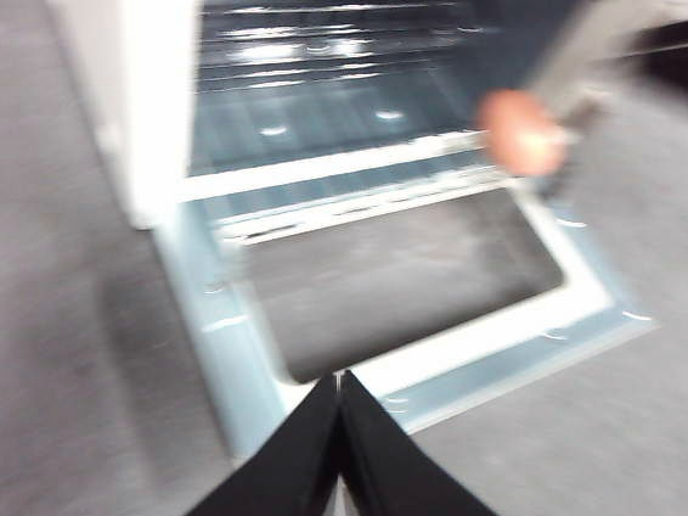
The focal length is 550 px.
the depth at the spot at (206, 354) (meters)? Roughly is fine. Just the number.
0.32
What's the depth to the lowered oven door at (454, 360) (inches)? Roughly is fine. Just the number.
14
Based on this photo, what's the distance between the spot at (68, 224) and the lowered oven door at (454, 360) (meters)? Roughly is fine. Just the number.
0.25
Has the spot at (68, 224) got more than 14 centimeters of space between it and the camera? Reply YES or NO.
YES
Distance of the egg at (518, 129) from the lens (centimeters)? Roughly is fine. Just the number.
38
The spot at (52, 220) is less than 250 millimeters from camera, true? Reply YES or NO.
NO
